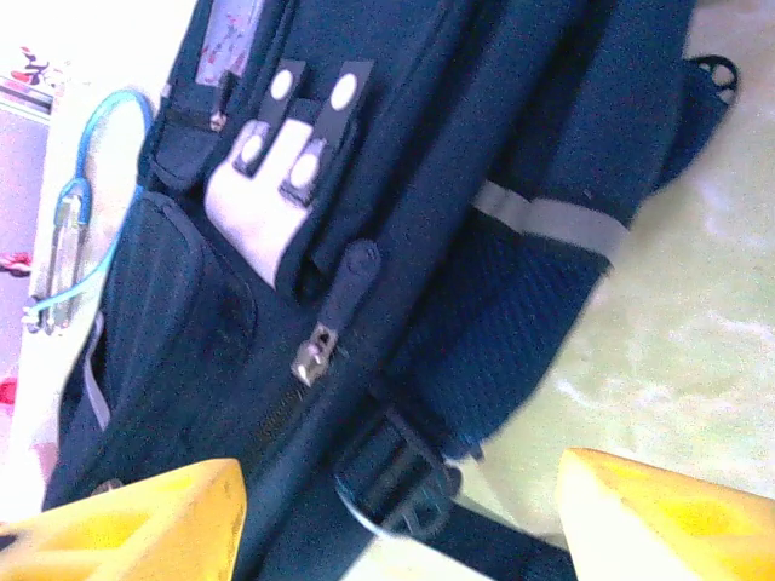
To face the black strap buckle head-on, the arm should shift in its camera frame down.
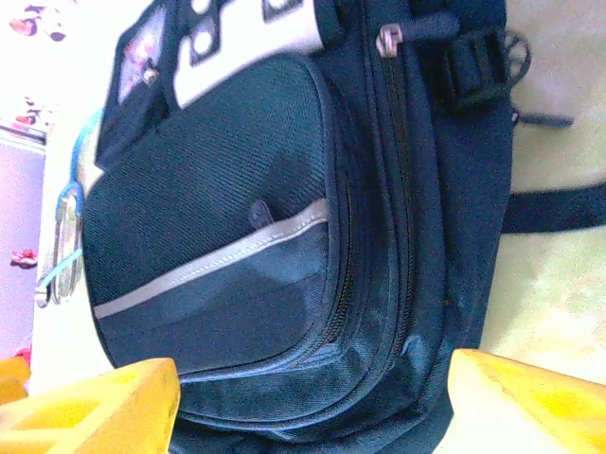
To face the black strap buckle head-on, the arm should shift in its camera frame up.
